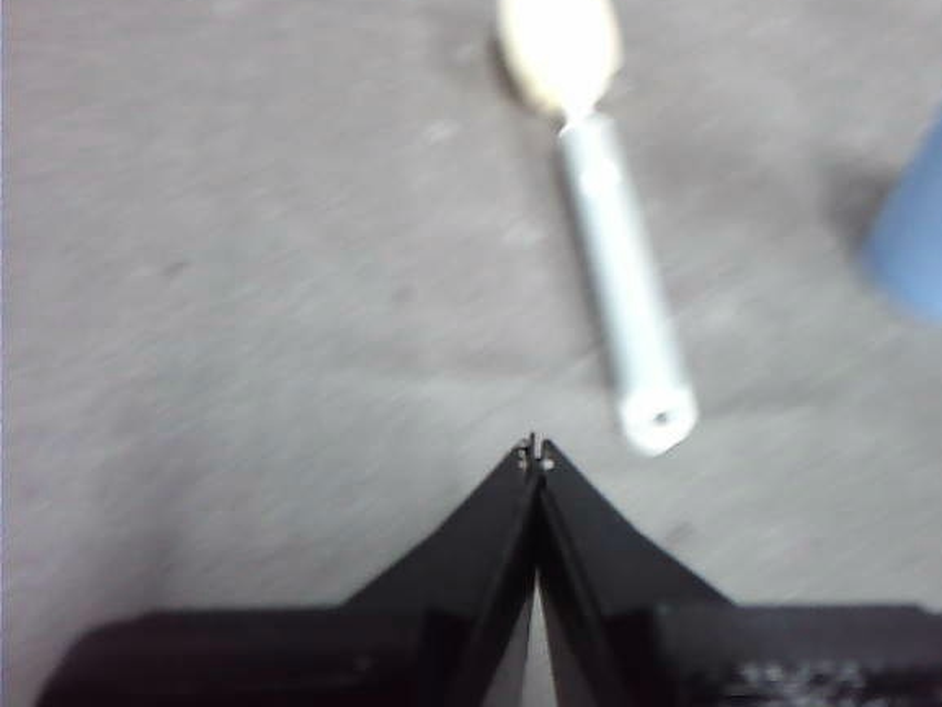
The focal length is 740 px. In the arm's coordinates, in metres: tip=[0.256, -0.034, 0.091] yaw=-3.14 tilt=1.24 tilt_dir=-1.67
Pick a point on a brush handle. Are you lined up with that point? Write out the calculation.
Brush handle: at (655, 392)
Spot straight below the gripper: (447, 657)
Error right in the picture: about 0.060 m
Error up in the picture: about 0.089 m
Picture right, in the arm's axes = (cos(yaw), sin(yaw)) = (cos(-3.14), sin(-3.14)) = (-1.000, -0.002)
Picture up, in the arm's axes = (-sin(yaw), cos(yaw)) = (0.002, -1.000)
Move = error right * picture right + error up * picture up = 0.060 * (-1.000, -0.002) + 0.089 * (0.002, -1.000) = (-0.060, -0.089) m
New position = tip + move = (0.256, -0.034) + (-0.060, -0.089) = (0.196, -0.123) m
Distance to move = sqrt((-0.060)^2 + (-0.089)^2) = 0.107 m
Lined up (within 0.02 m)? 0.107 >= 0.02, so no
